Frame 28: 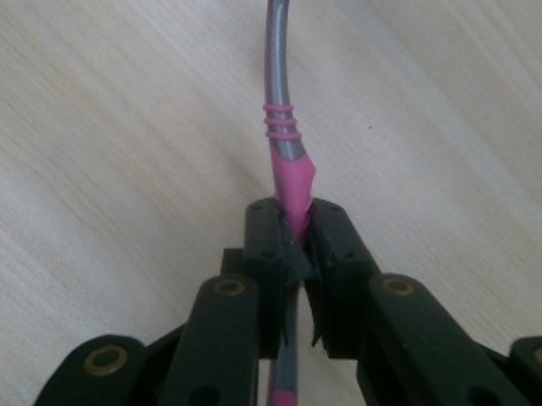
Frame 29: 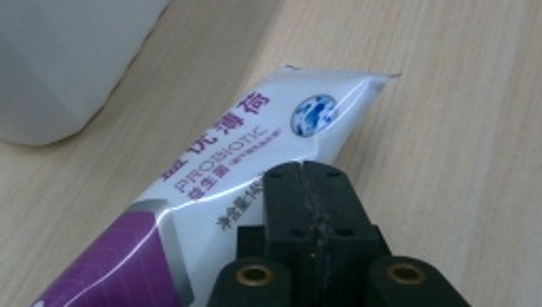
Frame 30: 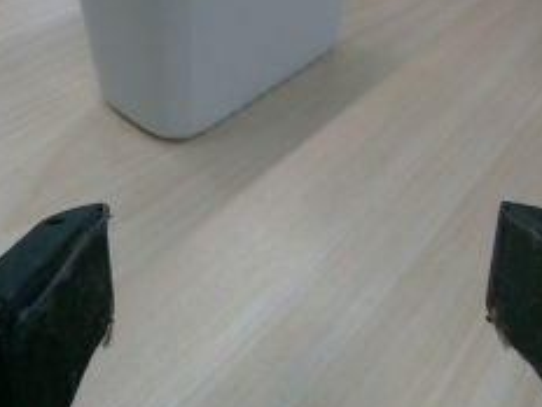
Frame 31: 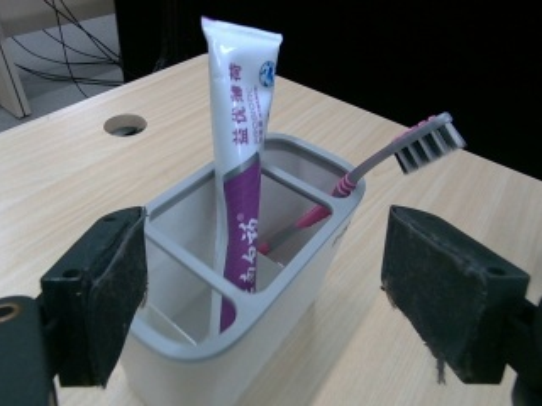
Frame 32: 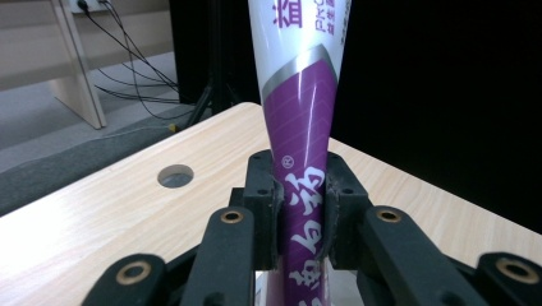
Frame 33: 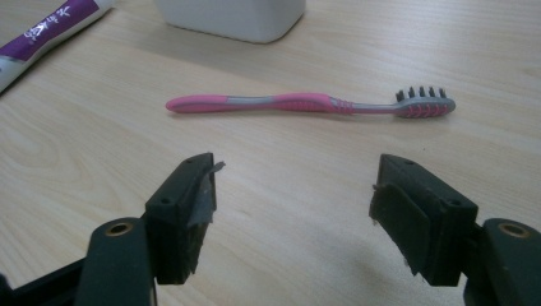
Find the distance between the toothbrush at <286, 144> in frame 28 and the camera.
9.4 cm
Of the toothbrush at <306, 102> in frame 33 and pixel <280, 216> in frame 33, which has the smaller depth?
Pixel <280, 216> in frame 33
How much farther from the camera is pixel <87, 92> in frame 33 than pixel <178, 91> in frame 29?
9.3 cm
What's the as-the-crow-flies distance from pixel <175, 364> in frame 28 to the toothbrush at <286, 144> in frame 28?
5.9 cm
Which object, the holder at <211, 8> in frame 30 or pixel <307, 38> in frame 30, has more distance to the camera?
Pixel <307, 38> in frame 30
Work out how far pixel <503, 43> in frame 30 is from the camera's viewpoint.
34.1 cm
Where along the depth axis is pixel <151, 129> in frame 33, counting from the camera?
20.1 cm
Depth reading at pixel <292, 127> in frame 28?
9.3 cm
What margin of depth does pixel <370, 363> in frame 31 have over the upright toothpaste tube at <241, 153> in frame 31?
7.3 cm
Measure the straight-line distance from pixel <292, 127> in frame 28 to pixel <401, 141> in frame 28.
6.4 cm
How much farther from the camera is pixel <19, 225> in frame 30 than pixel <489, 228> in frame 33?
14.5 cm
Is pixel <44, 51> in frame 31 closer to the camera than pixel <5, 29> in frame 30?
No
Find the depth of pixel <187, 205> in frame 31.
20.0 cm
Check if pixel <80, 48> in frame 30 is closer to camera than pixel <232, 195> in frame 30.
No
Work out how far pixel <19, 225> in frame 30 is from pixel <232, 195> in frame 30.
9.0 cm
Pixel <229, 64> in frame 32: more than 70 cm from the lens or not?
Yes
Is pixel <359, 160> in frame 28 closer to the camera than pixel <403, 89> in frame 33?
Yes
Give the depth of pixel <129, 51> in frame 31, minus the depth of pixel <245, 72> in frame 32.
20.2 cm
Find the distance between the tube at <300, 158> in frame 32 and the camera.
8.5 cm
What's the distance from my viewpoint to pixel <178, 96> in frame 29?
14.8 cm
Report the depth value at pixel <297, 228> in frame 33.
14.0 cm
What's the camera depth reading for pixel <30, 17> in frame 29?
10.6 cm
